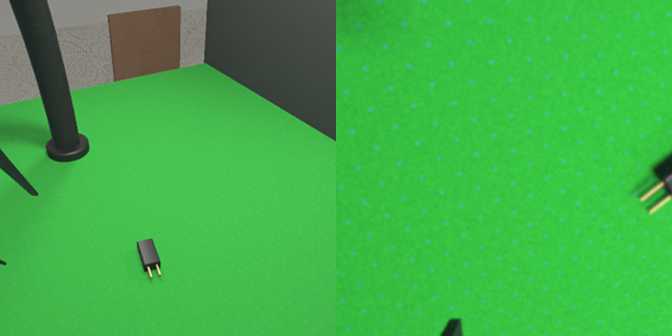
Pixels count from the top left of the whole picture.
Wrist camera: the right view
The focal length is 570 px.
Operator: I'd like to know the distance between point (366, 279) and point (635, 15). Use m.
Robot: About 0.215 metres.
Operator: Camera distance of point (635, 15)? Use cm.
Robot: About 31.7 centimetres.
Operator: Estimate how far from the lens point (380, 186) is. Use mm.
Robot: About 323 millimetres.
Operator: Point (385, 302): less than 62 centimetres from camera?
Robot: Yep.
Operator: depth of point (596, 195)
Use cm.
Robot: About 36.1 centimetres.
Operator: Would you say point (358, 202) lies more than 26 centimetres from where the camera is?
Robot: Yep.
